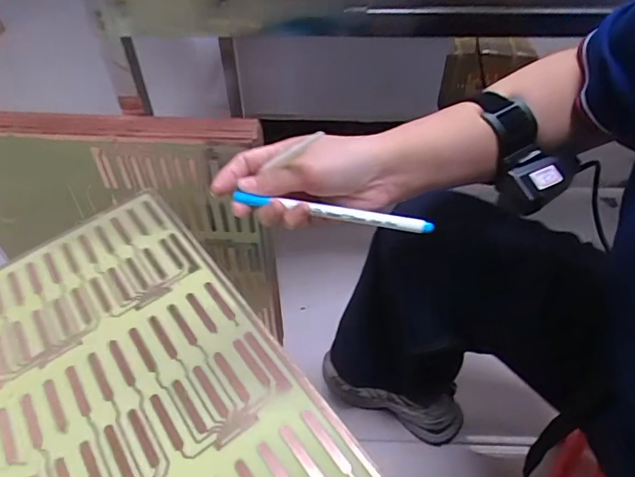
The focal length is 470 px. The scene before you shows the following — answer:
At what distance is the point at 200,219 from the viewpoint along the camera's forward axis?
678 millimetres

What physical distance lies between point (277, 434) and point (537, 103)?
0.327 metres

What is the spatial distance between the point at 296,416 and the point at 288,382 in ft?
0.091

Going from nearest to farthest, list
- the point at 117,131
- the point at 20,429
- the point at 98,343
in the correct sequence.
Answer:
1. the point at 20,429
2. the point at 98,343
3. the point at 117,131

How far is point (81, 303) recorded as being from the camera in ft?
1.457

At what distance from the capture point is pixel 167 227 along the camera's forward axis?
0.503 meters

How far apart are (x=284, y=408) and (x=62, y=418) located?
0.574 feet

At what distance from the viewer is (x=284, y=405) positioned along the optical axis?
35.6 cm

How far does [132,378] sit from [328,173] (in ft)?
0.757

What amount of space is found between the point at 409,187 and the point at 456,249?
239 millimetres

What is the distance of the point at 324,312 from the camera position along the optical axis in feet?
3.358

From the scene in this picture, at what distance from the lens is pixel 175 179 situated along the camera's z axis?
2.049 ft

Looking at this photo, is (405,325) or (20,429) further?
(405,325)

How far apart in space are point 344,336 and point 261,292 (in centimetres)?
18.9

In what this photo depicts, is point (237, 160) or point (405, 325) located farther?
point (405, 325)

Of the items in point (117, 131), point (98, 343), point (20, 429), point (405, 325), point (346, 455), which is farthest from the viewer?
point (405, 325)

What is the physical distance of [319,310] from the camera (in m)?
1.019

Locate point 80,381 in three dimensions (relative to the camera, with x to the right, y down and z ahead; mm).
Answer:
(-196, 118, 387)

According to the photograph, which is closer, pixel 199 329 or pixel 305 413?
pixel 305 413

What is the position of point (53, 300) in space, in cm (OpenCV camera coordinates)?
(-25.6, 5.9, 45.3)

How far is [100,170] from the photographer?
0.620 meters

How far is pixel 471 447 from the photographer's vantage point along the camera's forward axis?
2.588 ft

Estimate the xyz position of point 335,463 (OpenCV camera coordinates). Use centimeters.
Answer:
(1.3, 15.6, 32.4)
